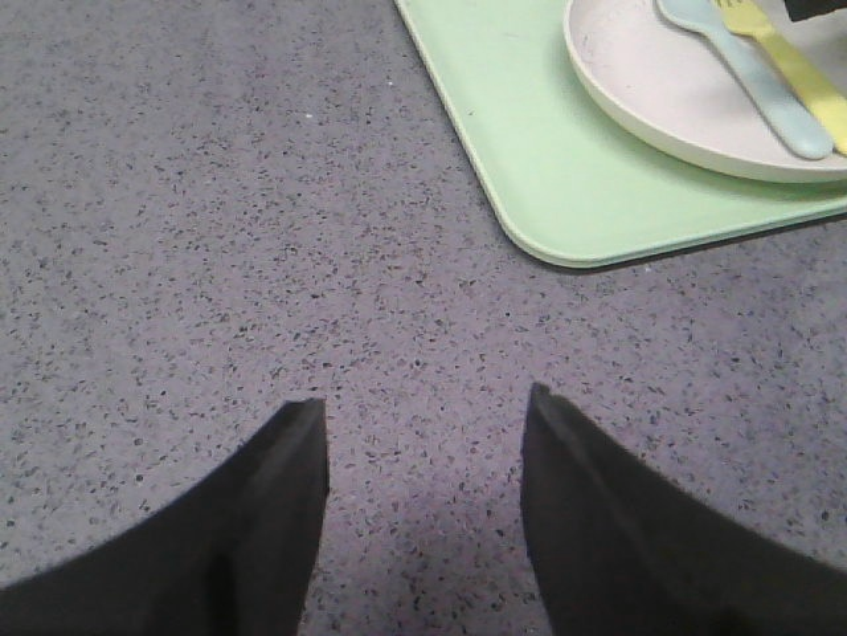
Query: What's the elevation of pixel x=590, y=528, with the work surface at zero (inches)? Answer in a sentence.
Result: It's 5.3 inches up.
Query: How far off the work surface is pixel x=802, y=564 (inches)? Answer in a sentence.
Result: Its height is 5.9 inches.
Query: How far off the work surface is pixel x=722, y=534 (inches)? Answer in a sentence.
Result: Its height is 5.8 inches.
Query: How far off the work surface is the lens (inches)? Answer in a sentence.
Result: The camera is at 8.7 inches.
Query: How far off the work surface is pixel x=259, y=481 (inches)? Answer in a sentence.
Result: Its height is 5.3 inches.
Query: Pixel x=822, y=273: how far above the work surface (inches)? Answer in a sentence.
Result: Its height is 0.0 inches.
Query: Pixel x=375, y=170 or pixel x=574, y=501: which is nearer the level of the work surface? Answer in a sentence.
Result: It's pixel x=375, y=170.
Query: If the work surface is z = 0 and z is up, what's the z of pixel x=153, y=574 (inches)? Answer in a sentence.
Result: Its height is 5.9 inches.
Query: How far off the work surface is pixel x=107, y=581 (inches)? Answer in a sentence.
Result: Its height is 5.9 inches.
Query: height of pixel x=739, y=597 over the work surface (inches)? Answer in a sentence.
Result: It's 6.1 inches up.
